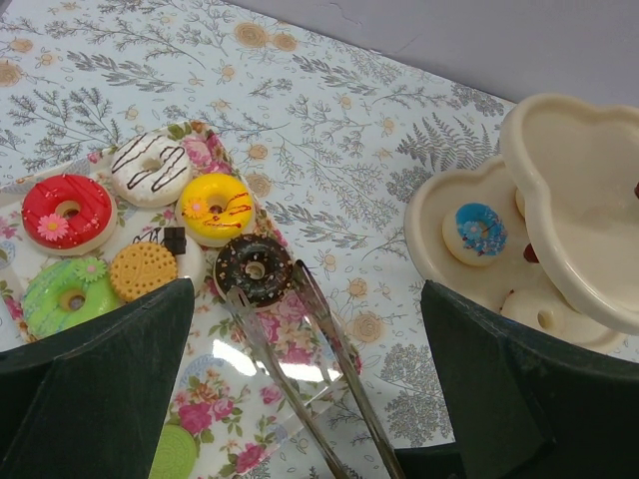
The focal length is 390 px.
- From the camera's view, a person staring at the blue-iced donut at x=473, y=230 hears 'look at the white donut at x=152, y=165'. Which way do they turn, right or left?
= left
- To push the blue-iced donut at x=473, y=230 away from the lime-green donut at x=54, y=293, which side of the blue-iced donut at x=473, y=230 does my hand go on, left or right, from the camera's view?
= left
- If a grasp were aimed at the exact centre of this view, on which side of the white donut at x=152, y=165 would the gripper close, right or left?
= right
- Trimming the image from the bottom edge upward, which of the white donut at x=152, y=165 or the lime-green donut at x=54, y=293 stays visible longer?
= the white donut
